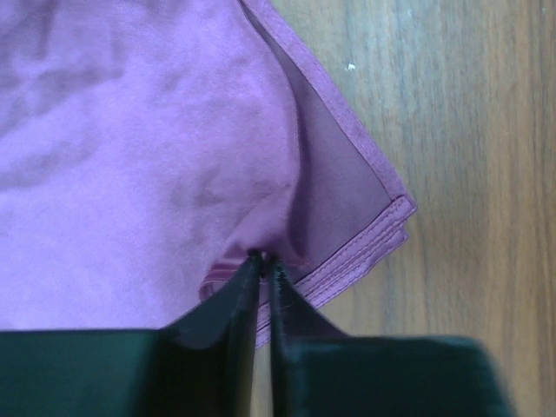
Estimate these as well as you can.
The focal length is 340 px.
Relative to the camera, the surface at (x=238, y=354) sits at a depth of 7.6 centimeters.
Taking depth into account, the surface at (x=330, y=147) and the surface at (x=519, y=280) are 11.0 centimeters apart.
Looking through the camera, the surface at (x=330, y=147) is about 14.6 centimeters away.
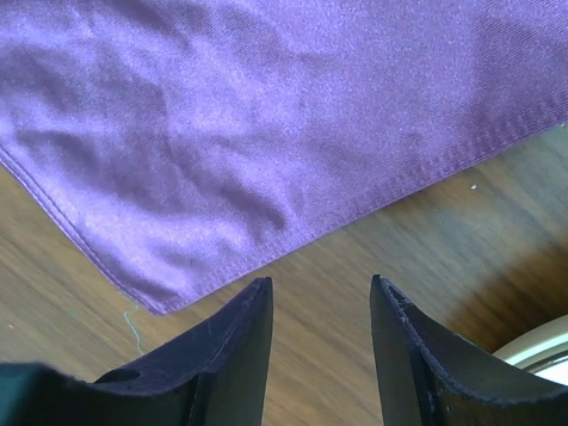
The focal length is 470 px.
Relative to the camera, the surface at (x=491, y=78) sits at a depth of 13.4 centimeters.
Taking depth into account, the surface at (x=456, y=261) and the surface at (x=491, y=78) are 6.7 centimeters apart.
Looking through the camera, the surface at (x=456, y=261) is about 16.7 centimeters away.
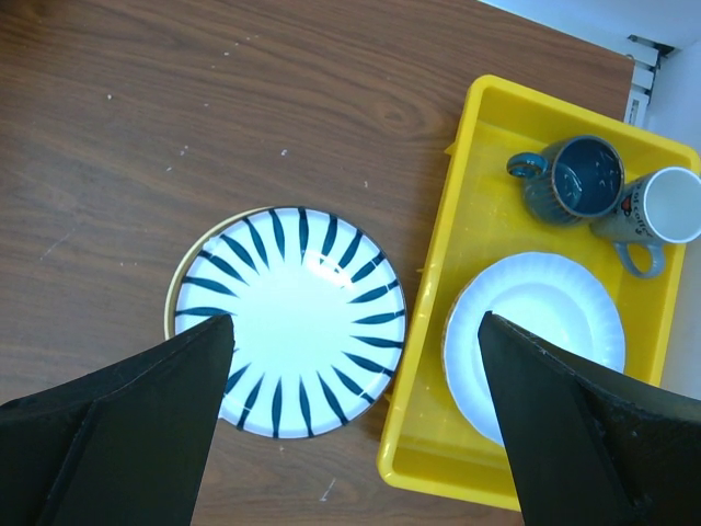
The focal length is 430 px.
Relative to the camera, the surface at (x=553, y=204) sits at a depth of 40.3 centimeters.
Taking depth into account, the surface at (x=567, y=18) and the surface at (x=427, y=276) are 35.9 centimeters apart.
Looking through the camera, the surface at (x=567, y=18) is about 48.5 centimeters away.
